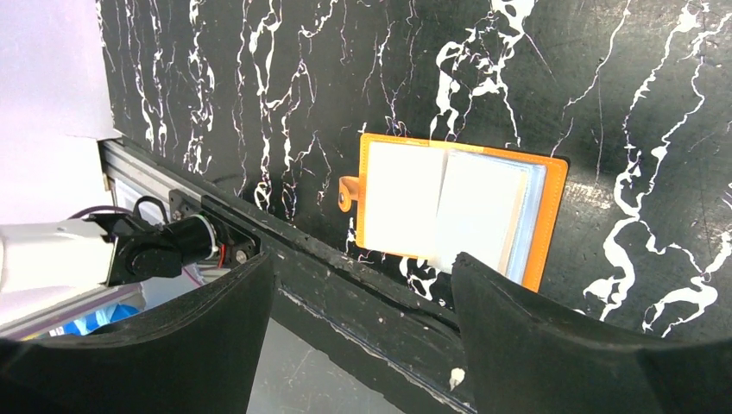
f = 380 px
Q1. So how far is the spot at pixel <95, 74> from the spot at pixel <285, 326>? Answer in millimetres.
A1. 511 mm

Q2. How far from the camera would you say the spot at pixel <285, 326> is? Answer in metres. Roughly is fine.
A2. 0.49 m

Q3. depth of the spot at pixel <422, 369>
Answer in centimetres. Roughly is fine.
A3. 38 cm

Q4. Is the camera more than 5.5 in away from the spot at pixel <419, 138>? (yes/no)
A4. Yes

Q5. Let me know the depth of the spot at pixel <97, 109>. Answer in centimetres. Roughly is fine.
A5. 62 cm

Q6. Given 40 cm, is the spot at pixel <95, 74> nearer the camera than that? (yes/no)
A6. No

